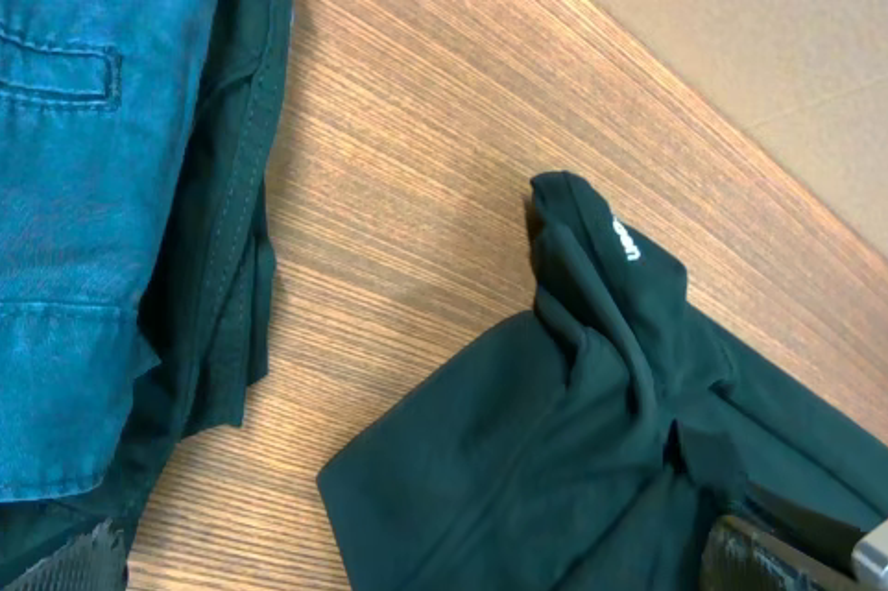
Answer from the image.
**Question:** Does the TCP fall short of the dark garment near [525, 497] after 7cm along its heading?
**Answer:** Yep.

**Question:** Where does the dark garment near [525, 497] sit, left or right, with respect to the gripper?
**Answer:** I'm going with right.

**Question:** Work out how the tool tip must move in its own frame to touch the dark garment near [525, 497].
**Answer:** Move the gripper 4.9cm right, 11.5cm down and 14.2cm forward.

